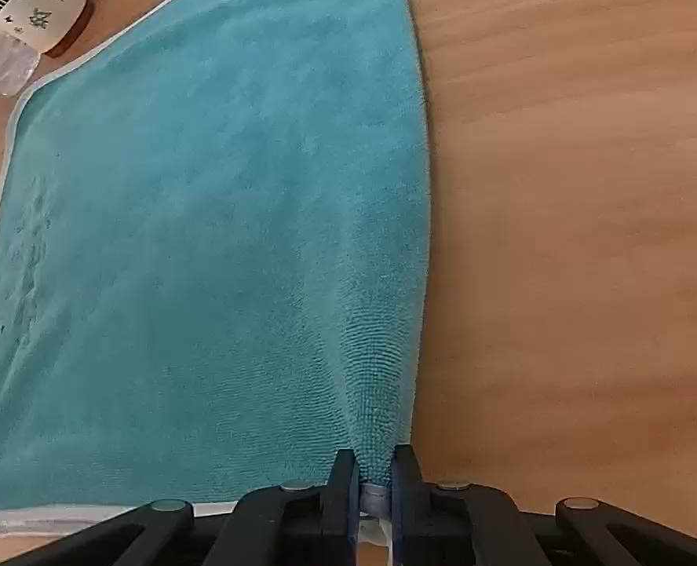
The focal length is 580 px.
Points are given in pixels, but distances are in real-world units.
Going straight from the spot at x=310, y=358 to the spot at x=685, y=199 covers 13.3 centimeters.
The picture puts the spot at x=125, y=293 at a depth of 27.8 centimeters.
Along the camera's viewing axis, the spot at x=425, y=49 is 24.1 centimeters out.
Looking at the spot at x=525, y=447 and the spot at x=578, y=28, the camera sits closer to the spot at x=525, y=447.
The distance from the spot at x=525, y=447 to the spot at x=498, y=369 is 2.7 centimeters.
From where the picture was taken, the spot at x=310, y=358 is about 19.0 centimeters away.
